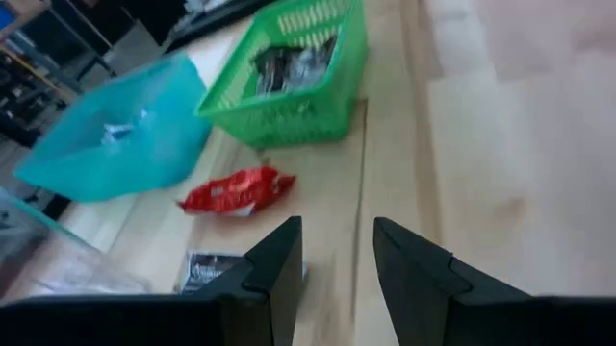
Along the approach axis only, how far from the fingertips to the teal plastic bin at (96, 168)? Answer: 6.4 inches.
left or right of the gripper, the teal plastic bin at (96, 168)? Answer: Left.
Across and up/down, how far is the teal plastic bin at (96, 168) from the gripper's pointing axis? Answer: 7.9 inches left, 1.3 inches down.
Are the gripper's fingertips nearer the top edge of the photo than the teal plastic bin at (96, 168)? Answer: No.
